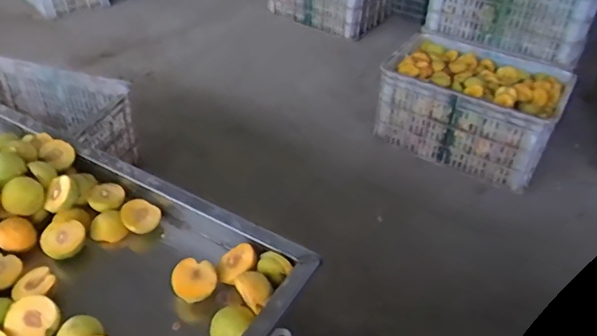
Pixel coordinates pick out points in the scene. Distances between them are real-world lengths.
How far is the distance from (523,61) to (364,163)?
0.595 metres

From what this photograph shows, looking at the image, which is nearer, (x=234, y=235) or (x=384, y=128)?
(x=234, y=235)

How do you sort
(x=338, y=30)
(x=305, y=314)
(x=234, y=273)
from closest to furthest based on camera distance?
(x=234, y=273)
(x=305, y=314)
(x=338, y=30)

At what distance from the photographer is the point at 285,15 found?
249.3 centimetres

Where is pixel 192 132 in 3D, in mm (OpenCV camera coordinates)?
(-425, -141, 2027)

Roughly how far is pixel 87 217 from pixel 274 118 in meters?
1.129

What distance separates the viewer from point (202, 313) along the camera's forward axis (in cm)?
73.3

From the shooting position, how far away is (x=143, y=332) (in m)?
0.832

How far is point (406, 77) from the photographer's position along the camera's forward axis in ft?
4.843

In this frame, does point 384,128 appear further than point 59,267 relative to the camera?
Yes

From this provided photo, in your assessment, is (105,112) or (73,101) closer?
(105,112)

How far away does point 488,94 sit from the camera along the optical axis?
1.453m

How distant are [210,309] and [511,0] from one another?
128.7 cm

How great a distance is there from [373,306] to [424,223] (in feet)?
1.167

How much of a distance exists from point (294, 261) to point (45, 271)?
1.180 feet

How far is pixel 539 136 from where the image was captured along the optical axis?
1353 millimetres

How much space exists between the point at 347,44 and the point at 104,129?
46.12 inches

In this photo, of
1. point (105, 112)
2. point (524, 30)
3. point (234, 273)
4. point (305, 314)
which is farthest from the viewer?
point (524, 30)

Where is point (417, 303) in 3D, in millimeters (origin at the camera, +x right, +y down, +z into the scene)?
(300, 342, 1272)

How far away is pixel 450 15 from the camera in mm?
1675

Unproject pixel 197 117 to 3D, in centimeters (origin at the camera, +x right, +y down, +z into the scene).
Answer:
(-40.1, -20.0, 200.3)

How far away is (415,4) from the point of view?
7.845 ft

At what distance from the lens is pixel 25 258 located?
77.2 centimetres
